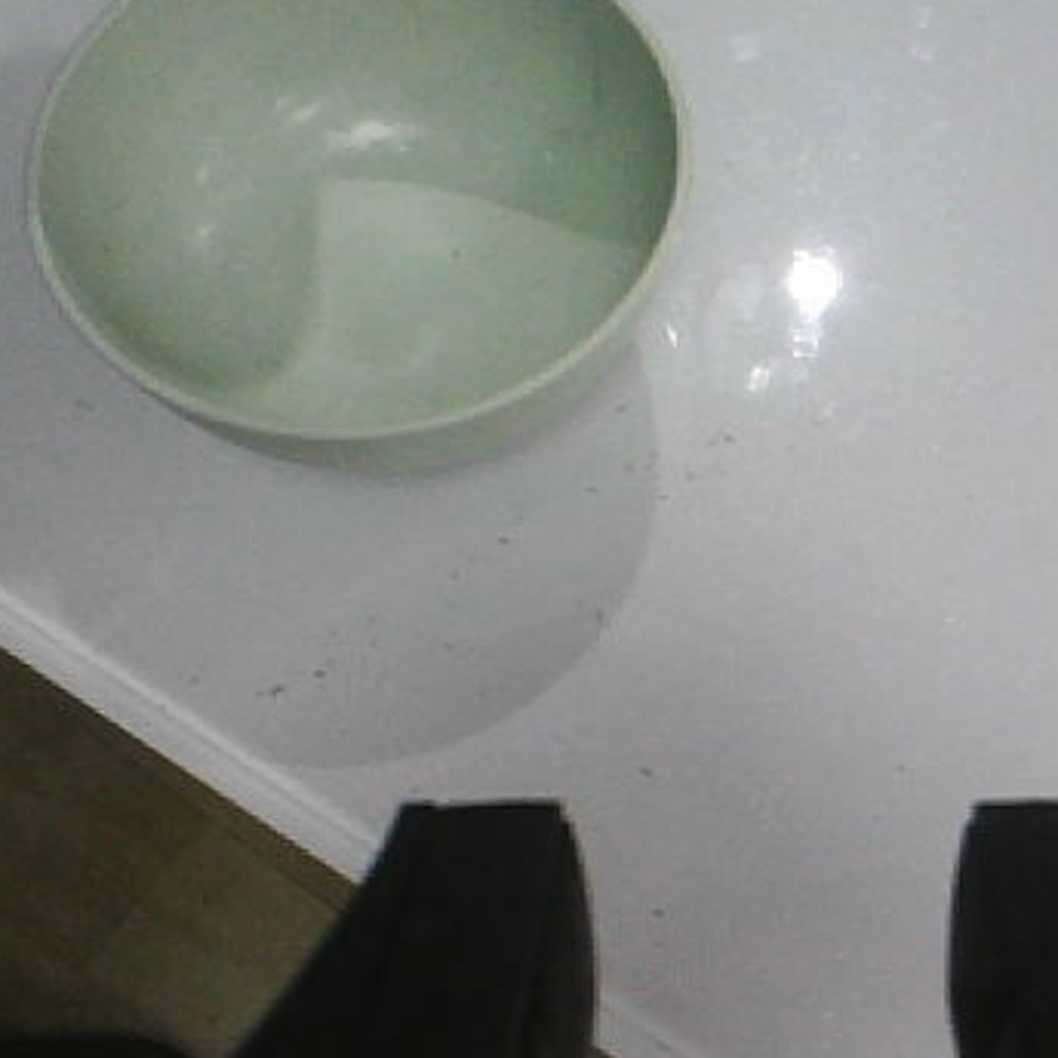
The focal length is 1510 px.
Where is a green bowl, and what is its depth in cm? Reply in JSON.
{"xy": [361, 176], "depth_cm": 36.4}
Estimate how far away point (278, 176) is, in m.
0.356
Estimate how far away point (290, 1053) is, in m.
0.087
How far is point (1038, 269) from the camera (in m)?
0.376
